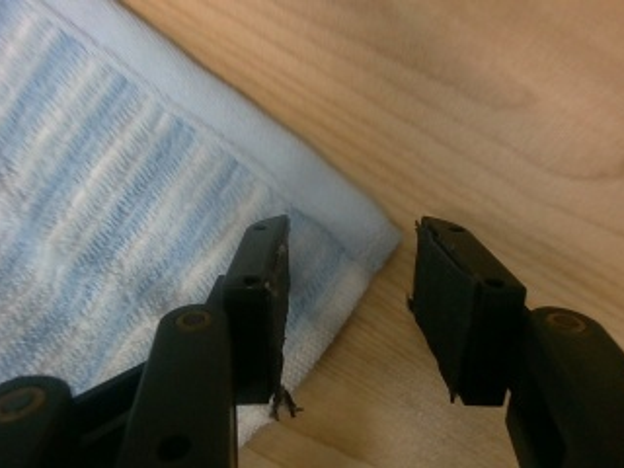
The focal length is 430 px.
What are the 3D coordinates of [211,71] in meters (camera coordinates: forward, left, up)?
(0.114, 0.027, 0.044)

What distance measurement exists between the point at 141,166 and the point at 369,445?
10.4cm

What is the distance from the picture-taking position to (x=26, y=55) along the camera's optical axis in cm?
11.2

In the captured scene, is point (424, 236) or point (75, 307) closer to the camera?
point (424, 236)

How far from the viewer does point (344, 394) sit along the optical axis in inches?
4.91

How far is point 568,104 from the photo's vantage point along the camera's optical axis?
0.117 meters

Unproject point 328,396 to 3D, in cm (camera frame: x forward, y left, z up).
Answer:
(12.5, -0.5, -4.8)

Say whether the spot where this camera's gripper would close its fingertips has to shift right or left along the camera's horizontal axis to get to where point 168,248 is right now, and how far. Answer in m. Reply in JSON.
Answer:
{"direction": "left", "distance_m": 0.049}

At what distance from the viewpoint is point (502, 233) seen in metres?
0.120

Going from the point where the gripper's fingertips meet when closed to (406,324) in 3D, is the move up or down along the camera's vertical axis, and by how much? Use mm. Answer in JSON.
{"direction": "down", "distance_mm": 20}

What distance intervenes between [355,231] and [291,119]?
0.035 m

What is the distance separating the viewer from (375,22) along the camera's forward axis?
0.372 feet

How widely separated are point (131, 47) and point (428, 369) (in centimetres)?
12.2

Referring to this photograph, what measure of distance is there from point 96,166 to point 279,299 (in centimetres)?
7.0

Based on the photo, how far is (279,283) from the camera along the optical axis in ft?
0.270

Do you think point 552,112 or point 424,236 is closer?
point 424,236

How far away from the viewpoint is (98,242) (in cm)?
11.8

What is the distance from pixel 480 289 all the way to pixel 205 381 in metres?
0.046

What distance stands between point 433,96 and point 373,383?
0.083m

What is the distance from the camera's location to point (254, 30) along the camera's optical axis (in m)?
0.113

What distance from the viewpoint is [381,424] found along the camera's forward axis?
0.126 meters

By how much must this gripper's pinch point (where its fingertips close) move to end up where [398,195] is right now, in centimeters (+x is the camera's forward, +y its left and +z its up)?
(0.6, -1.6, 1.7)

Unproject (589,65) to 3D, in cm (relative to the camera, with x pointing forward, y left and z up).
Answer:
(11.5, -7.6, 4.6)

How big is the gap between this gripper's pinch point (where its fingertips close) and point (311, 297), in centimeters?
1.6
